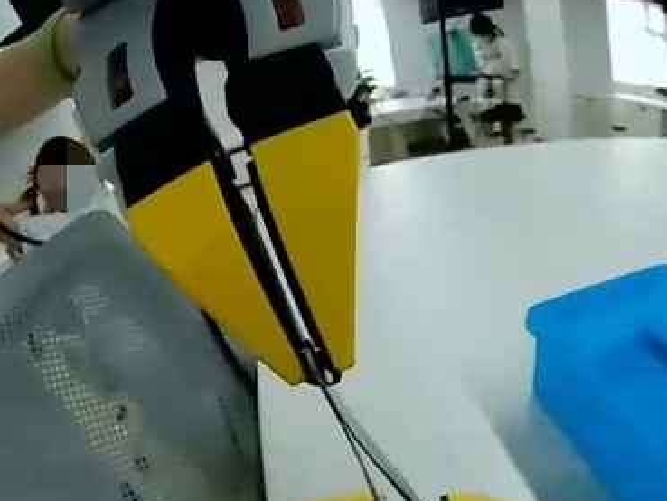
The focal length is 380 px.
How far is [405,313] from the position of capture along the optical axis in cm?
27.4

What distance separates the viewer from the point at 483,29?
214.6 cm

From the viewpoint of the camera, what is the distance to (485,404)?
18.1 centimetres

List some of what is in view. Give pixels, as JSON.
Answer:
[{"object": "thin metal tweezers", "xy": [351, 429]}, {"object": "mesh office chair", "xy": [62, 425]}]

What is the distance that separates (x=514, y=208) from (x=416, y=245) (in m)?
0.142

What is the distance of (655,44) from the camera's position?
129.84 inches

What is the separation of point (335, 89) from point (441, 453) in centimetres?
16.6

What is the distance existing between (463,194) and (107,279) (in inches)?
16.88

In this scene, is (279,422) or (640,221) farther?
(640,221)

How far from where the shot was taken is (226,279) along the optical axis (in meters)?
0.067

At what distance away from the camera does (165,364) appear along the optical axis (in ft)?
0.665

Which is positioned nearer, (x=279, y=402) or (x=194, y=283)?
(x=194, y=283)

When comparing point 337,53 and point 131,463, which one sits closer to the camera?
point 337,53

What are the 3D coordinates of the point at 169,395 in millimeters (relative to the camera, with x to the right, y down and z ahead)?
(-96, 76, 190)

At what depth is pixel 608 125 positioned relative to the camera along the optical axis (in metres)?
2.642

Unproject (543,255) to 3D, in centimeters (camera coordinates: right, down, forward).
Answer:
(18.6, 0.0, 30.7)

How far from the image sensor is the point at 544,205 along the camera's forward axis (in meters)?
0.411

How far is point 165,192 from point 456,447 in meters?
0.169
